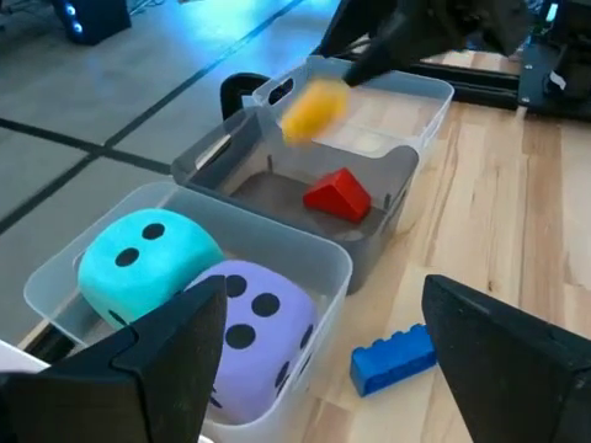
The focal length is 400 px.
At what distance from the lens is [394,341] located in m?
0.281

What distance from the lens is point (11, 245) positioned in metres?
1.609

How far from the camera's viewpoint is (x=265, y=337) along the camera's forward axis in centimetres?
23.0

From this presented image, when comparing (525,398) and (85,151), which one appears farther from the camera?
(85,151)

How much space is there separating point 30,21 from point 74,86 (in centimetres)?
164.1

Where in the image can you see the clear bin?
(266, 240)

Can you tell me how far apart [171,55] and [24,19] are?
1858mm

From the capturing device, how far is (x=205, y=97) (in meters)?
2.397

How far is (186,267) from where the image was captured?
0.276 m

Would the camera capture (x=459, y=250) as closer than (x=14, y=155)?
Yes

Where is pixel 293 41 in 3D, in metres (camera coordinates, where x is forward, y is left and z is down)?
(2.932, 0.015, -1.324)

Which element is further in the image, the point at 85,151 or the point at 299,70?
the point at 85,151

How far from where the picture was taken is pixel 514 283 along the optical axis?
1.140 feet

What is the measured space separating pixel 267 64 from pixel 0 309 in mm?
2053

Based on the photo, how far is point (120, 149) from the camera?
6.749ft

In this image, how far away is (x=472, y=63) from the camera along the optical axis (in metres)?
0.648

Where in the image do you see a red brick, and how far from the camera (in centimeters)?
(337,195), 39.5 centimeters

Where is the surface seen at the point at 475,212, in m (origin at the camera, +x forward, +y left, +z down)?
(0.414, -0.187, -0.010)

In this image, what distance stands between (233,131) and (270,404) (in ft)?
0.946
